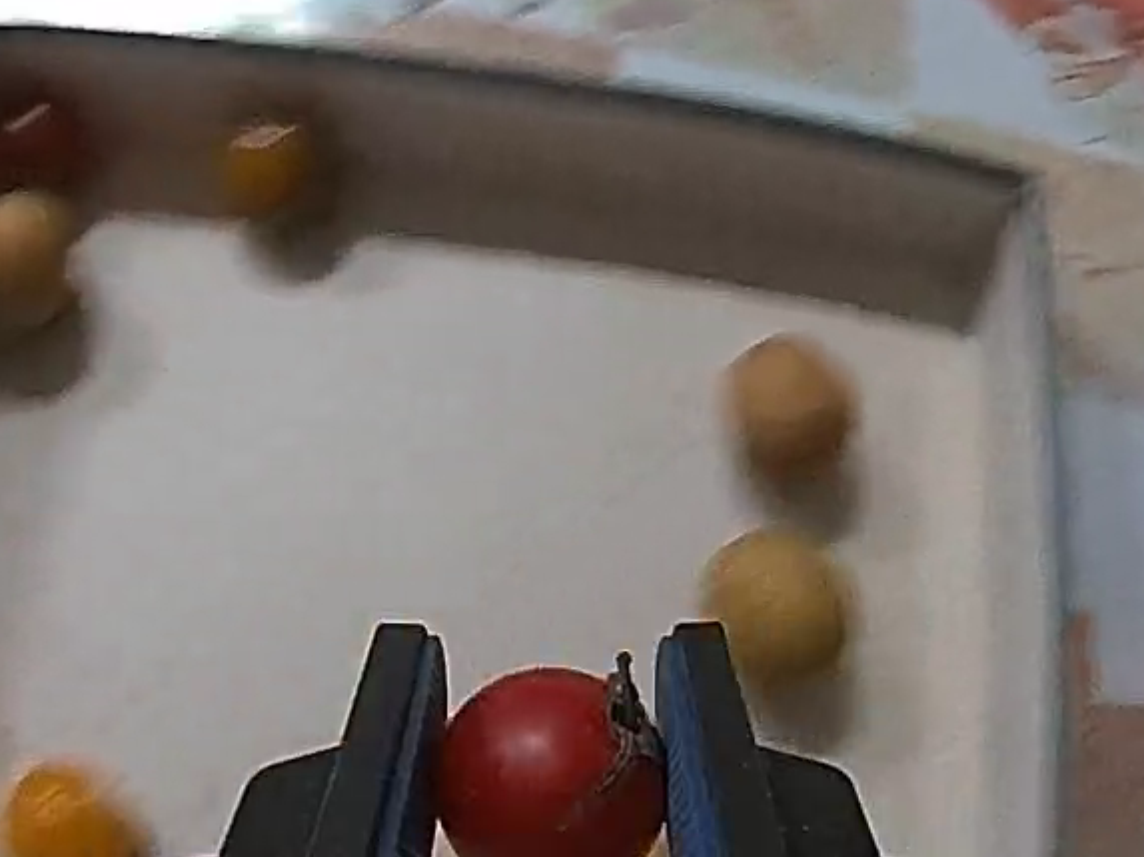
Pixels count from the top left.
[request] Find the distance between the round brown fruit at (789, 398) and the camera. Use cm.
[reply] ~21.2 cm
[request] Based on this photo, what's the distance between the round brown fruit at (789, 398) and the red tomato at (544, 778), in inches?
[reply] ~4.6 in
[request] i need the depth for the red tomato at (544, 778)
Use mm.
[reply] ~107 mm
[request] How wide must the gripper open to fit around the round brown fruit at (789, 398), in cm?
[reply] ~2.2 cm
